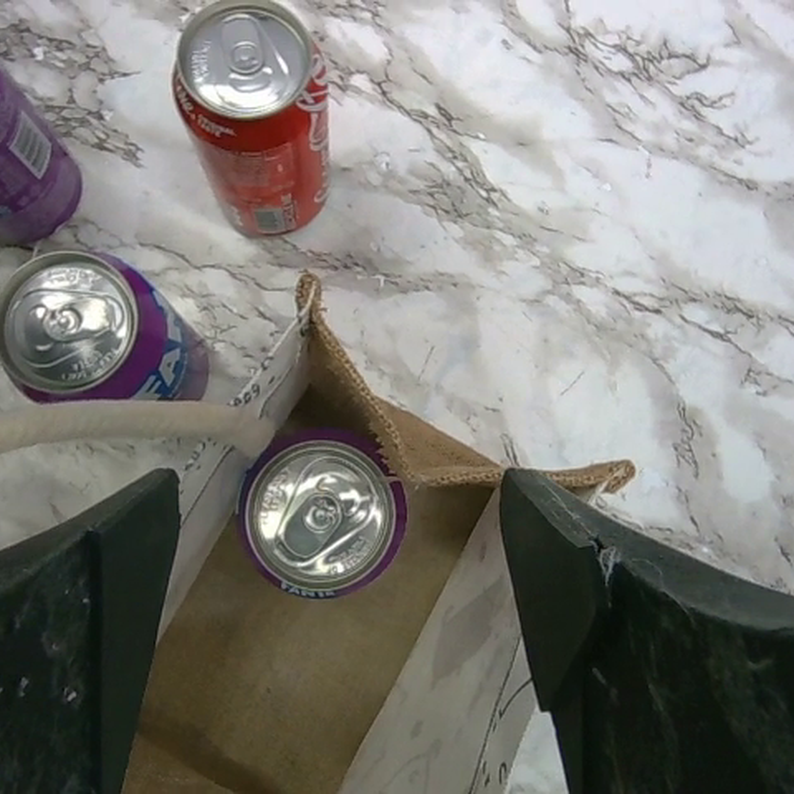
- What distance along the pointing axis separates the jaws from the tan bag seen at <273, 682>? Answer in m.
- 0.020 meters.
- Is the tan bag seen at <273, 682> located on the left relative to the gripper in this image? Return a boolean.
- True
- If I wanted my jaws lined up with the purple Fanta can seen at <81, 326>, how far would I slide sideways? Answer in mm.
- Left: 98 millimeters.
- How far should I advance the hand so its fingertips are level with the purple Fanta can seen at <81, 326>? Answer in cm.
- 9.4 centimeters.
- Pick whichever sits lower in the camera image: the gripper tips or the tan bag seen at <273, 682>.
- The tan bag seen at <273, 682>.
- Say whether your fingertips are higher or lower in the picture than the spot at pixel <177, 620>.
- Higher.
